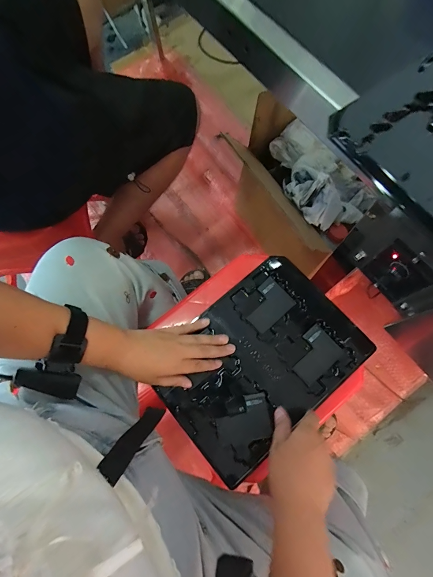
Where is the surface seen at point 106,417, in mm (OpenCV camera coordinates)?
(-133, 158, 370)

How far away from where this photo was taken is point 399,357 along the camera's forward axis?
94.5cm

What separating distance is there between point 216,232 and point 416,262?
2.783 ft

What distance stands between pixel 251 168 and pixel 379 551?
0.766 metres

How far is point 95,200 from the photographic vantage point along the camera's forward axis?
1.085 metres

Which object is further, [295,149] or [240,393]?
[295,149]

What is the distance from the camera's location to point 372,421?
92.2 centimetres

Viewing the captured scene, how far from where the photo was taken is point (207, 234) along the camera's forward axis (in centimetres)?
113.7

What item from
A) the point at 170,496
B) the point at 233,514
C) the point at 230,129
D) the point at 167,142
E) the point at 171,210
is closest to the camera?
the point at 170,496

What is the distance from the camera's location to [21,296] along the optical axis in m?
0.311

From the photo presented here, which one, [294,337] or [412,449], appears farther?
[412,449]

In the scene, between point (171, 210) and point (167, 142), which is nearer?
point (167, 142)

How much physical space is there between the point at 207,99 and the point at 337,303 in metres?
0.974

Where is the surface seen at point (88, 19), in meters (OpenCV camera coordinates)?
(-0.321, -0.677, 0.763)

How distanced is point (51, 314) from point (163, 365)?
0.150 metres

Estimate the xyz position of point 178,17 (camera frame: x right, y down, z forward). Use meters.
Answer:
(-0.201, -1.446, 1.618)

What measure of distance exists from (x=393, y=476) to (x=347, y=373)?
70.2 cm

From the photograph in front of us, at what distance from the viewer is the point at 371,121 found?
273 mm

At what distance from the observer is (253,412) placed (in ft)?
1.448

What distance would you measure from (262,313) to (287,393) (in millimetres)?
126

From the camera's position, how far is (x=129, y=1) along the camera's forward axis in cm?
163.2

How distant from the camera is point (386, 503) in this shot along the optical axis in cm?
88.4

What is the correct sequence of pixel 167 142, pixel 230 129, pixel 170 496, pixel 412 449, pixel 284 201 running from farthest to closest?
1. pixel 230 129
2. pixel 412 449
3. pixel 284 201
4. pixel 167 142
5. pixel 170 496
